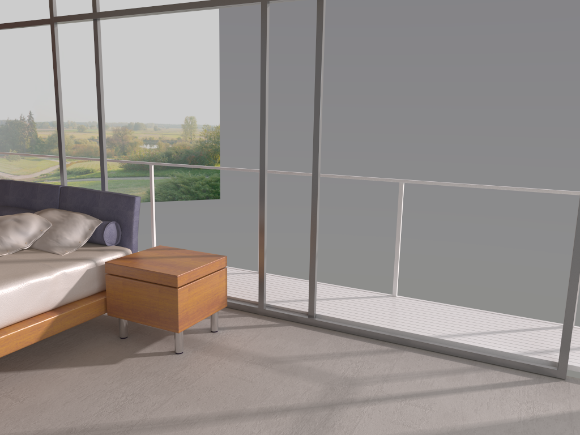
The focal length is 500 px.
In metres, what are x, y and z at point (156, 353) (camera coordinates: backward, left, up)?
(-3.35, 0.89, -0.90)

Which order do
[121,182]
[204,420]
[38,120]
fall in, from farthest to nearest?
[121,182], [38,120], [204,420]

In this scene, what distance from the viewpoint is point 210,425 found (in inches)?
101

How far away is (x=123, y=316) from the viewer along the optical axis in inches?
135

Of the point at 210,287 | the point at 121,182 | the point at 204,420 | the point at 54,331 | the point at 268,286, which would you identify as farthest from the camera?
the point at 121,182

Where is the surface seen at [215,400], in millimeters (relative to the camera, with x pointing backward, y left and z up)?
(-2798, 415, -1018)

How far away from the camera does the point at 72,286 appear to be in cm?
332

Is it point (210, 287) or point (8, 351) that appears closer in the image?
point (8, 351)

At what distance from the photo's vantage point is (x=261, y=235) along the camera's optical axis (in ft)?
12.8

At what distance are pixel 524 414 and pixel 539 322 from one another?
129 cm

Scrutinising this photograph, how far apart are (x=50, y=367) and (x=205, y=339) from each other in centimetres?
100

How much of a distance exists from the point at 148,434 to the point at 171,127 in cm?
2236

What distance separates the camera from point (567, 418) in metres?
2.69

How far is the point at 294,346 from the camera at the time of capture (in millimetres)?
3482

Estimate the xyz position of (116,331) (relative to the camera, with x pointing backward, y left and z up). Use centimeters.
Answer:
(-368, 127, -83)

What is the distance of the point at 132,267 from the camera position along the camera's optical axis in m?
3.33

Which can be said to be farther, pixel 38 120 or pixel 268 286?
pixel 38 120

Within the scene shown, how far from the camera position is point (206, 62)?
23.8 meters

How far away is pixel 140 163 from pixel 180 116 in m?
19.2

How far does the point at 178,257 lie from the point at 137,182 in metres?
21.0

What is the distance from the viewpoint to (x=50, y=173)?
862 inches

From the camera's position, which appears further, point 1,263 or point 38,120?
point 38,120

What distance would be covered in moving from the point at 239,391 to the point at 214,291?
33.2 inches
